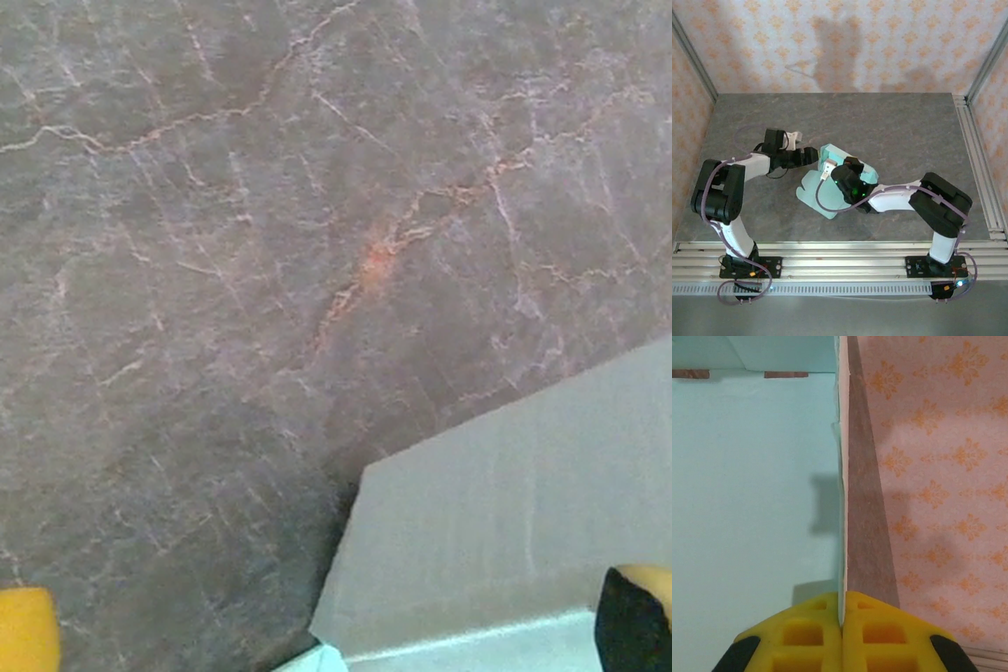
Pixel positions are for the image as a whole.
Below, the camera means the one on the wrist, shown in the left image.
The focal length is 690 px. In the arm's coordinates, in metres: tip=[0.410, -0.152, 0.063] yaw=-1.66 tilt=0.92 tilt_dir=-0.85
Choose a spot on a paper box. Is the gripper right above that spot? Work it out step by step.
Paper box: at (606, 452)
Spot straight below the gripper: (154, 564)
Error right in the image ≈ 0.046 m
Error up in the image ≈ 0.020 m
Image right, in the arm's axes = (cos(yaw), sin(yaw)) = (cos(-1.66), sin(-1.66)) = (-0.089, -0.996)
Image up, in the arm's axes = (-sin(yaw), cos(yaw)) = (0.996, -0.089)
Move = error right × image right + error up × image up = 0.046 × (-0.089, -0.996) + 0.020 × (0.996, -0.089) = (0.016, -0.048) m
Goal = tip + move = (0.410, -0.152) + (0.016, -0.048) = (0.426, -0.200) m
Distance to move = √(0.016² + (-0.048)²) = 0.051 m
Lined up (within 0.02 m)? 0.051 ≥ 0.02, so no
